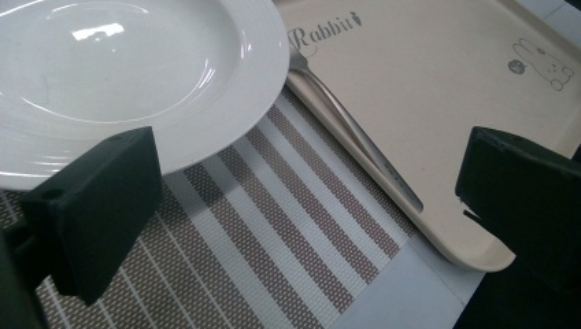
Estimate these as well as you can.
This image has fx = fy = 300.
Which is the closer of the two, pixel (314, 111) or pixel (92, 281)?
Pixel (92, 281) is nearer the lens.

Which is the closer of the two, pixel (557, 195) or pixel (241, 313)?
Pixel (557, 195) is nearer the lens.

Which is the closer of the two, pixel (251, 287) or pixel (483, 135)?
Pixel (483, 135) is nearer the lens.

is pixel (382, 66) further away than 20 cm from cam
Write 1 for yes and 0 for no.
1

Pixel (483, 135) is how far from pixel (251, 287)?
It comes to 12.0 cm.

